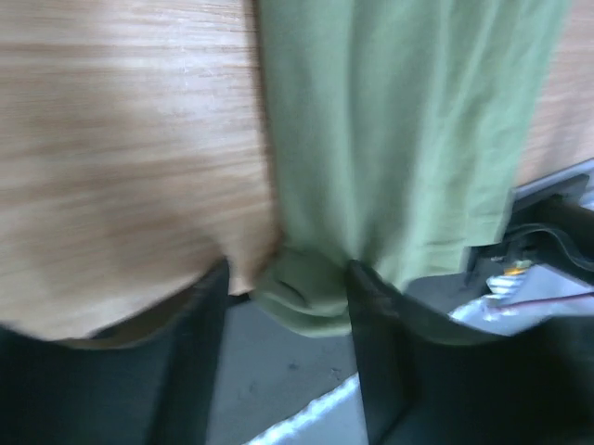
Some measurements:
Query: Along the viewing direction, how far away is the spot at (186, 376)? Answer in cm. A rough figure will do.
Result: 9cm
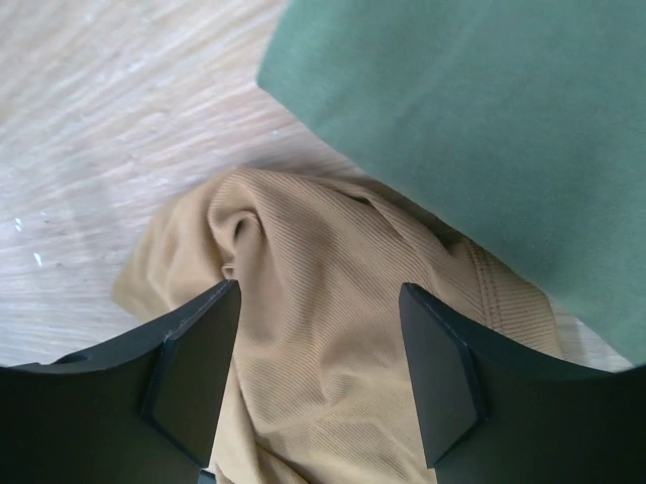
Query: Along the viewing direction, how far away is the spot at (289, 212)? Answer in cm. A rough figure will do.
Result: 18cm
